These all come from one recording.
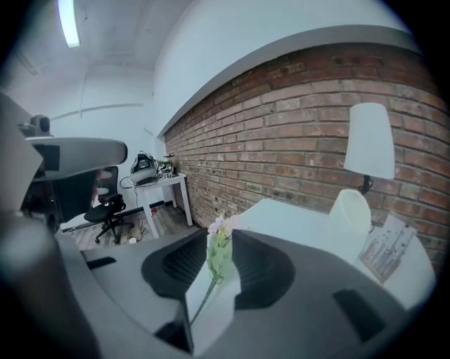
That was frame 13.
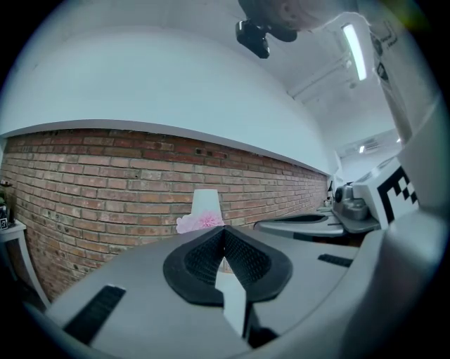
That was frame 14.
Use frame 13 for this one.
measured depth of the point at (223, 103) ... 618 millimeters
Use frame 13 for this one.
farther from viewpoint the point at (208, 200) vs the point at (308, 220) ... the point at (208, 200)
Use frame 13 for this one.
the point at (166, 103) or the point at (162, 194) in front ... the point at (166, 103)
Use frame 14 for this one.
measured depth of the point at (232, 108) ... 638 millimeters
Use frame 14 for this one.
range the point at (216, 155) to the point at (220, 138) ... 144 millimeters
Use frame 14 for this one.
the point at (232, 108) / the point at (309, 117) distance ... 2008 millimeters
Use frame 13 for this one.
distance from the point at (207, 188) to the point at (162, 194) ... 1596 millimeters
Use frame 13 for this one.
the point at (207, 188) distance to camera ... 971 millimeters
